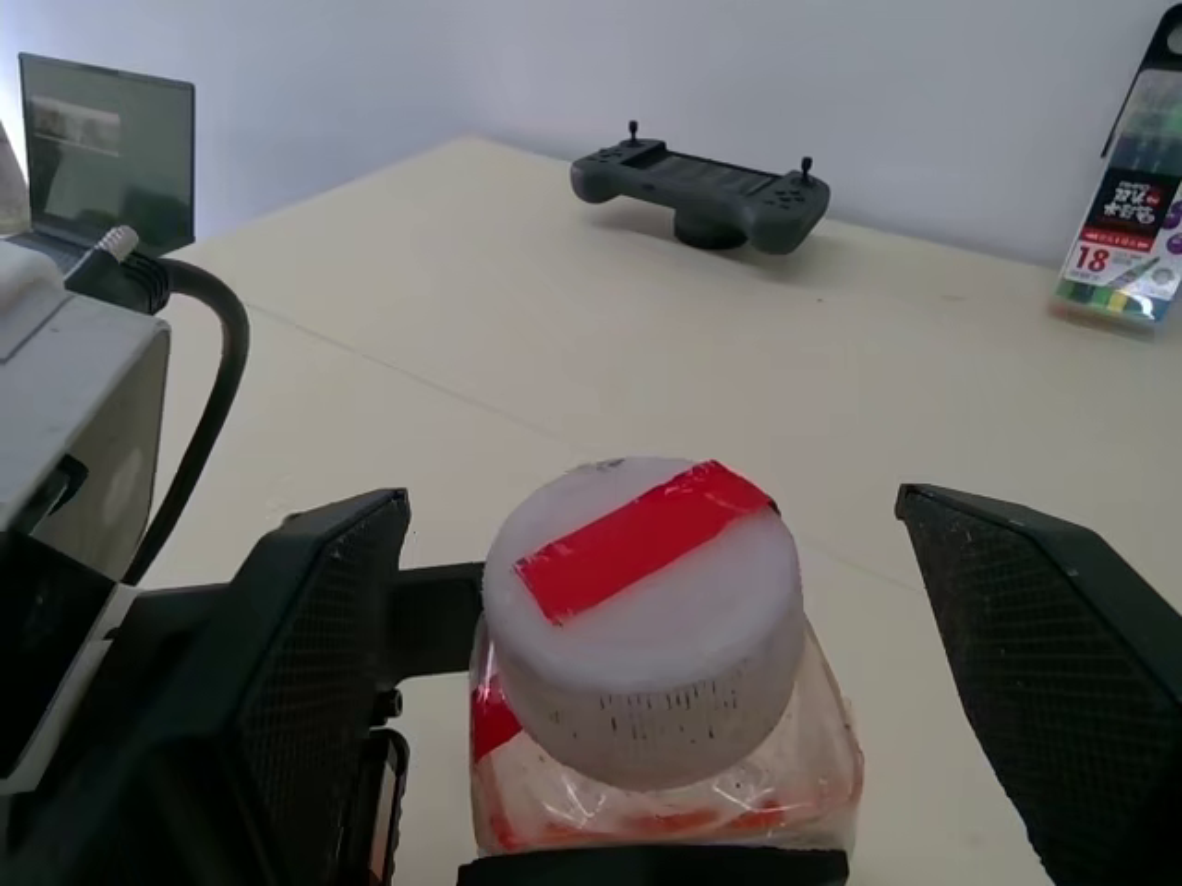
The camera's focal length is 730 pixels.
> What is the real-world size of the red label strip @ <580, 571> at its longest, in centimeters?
3.1 cm
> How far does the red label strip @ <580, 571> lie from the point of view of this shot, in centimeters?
8.5 cm
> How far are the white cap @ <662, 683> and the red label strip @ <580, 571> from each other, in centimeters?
1.6 cm
